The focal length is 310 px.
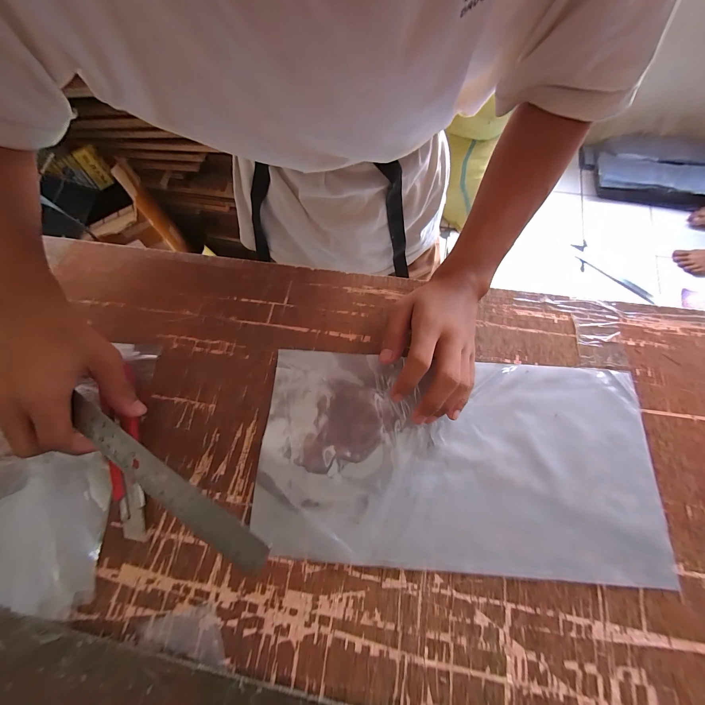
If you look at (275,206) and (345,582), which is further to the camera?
(275,206)

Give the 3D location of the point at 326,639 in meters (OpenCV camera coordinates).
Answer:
(-0.022, 0.237, 0.256)

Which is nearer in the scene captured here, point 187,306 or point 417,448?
point 417,448

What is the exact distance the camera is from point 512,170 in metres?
0.31

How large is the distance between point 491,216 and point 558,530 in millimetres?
295

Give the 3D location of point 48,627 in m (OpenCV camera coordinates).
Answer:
(-0.250, 0.226, 0.255)

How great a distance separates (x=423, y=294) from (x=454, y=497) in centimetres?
19.0

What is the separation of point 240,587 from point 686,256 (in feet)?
7.66

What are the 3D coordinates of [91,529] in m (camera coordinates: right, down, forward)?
(-0.241, 0.164, 0.286)

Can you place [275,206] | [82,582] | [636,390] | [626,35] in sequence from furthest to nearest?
1. [275,206]
2. [636,390]
3. [82,582]
4. [626,35]

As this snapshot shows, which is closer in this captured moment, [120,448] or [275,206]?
[120,448]

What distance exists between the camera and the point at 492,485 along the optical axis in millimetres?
284

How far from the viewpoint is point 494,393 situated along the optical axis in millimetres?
320

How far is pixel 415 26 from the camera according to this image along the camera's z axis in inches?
8.10

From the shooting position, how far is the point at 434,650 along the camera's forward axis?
0.25 metres

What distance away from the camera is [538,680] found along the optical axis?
0.24m

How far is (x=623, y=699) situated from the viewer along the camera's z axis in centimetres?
23.9

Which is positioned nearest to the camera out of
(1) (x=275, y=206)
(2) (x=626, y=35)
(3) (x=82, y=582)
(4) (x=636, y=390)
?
(2) (x=626, y=35)

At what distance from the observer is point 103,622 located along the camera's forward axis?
0.27m

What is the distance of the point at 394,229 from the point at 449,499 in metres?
0.38

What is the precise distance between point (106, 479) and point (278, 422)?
172 millimetres

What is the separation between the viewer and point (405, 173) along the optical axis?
0.41 meters

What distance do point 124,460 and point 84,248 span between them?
33.6cm
